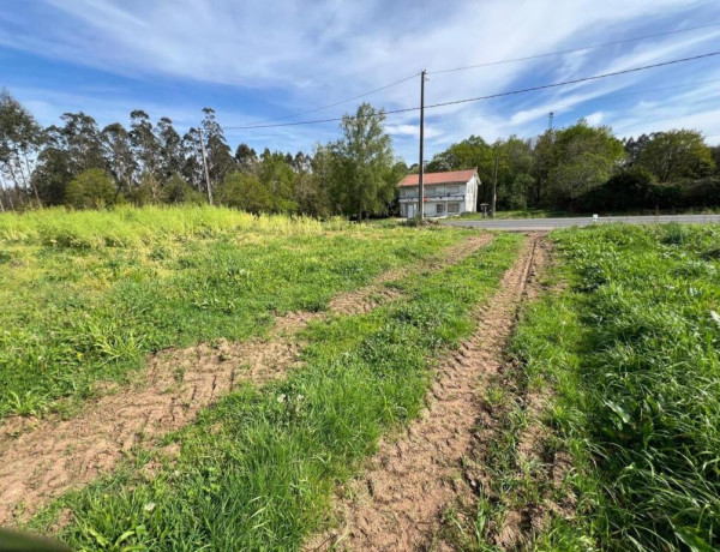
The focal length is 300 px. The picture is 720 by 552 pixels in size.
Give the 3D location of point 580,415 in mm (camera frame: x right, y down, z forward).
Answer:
(1793, 1138, 2408)

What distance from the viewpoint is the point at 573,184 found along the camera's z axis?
30844mm

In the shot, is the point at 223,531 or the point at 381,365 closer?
the point at 223,531

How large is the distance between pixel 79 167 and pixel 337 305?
5515 cm

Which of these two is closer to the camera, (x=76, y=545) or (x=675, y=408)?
(x=76, y=545)

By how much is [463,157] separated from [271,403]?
56705 millimetres

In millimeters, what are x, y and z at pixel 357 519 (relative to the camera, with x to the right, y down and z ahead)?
(-18, 1464, 1782)

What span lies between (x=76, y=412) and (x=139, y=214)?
1074cm

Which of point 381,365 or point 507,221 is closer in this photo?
point 381,365

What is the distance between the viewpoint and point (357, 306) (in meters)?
4.96

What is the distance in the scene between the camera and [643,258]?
6449 millimetres

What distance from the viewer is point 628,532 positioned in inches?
64.7

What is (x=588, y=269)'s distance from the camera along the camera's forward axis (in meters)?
6.50

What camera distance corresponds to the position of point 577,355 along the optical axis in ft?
11.0

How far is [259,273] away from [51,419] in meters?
3.86

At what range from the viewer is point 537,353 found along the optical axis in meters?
3.37

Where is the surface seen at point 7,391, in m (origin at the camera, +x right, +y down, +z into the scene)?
(-3.21, 1.06, 2.70)

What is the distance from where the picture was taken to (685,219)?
18.4m

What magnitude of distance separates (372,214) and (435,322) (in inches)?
1480

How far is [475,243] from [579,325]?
821 centimetres

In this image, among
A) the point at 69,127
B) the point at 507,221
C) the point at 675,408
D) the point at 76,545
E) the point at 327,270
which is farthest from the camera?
the point at 69,127

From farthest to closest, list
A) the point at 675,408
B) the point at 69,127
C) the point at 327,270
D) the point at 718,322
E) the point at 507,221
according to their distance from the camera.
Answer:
the point at 69,127 → the point at 507,221 → the point at 327,270 → the point at 718,322 → the point at 675,408

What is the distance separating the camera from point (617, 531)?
164 cm
